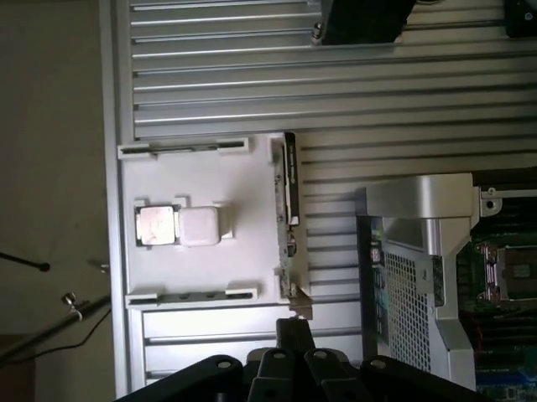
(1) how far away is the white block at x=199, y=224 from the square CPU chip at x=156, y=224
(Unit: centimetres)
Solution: ~15.1 centimetres
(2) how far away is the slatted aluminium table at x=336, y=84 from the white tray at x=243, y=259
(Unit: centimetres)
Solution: ~23.4 centimetres
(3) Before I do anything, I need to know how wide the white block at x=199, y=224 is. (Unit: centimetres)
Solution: ~2.9 centimetres
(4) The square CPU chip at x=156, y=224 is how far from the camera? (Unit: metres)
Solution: ~0.370 metres
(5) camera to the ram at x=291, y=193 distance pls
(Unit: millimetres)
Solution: ~311 millimetres
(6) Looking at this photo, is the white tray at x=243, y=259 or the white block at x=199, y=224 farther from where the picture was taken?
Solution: the white tray
